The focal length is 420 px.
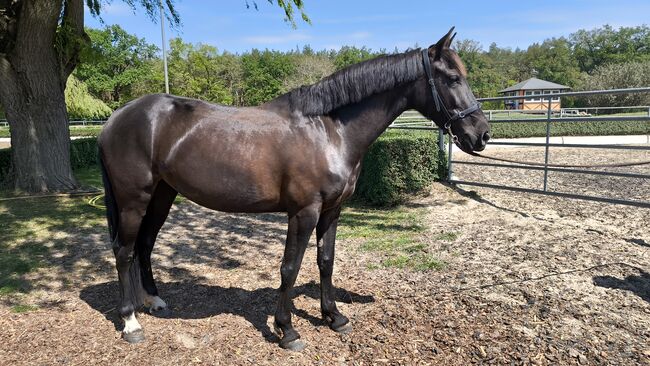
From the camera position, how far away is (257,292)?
408 centimetres

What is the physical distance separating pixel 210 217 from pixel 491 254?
4584 mm

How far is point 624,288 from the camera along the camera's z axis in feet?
12.4

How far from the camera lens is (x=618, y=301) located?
139 inches

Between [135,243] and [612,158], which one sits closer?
[135,243]

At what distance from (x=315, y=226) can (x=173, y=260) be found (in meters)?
2.74

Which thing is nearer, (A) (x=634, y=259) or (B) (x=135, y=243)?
(B) (x=135, y=243)

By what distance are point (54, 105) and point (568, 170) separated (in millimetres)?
9402

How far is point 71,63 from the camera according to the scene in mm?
8836

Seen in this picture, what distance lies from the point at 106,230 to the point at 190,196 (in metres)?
3.87

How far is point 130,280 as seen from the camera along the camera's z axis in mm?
3465

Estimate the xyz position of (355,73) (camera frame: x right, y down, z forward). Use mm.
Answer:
(217, -779, 3006)

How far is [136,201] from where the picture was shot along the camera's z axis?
10.5 feet

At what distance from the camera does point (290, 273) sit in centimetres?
305

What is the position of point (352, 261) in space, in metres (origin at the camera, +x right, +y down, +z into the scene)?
(0.32, 0.91, 4.88)

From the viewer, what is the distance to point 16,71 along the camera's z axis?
808 centimetres

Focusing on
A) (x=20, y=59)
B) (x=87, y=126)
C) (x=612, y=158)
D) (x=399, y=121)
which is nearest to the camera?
(x=20, y=59)

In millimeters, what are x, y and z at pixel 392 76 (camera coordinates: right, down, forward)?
(472, -745, 2957)

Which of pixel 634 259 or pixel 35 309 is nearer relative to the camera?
pixel 35 309

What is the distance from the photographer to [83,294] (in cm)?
408

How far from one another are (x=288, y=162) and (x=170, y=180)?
961 mm

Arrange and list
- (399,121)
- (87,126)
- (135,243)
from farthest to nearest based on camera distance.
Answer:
(87,126) → (399,121) → (135,243)

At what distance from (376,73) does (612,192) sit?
6.78 meters
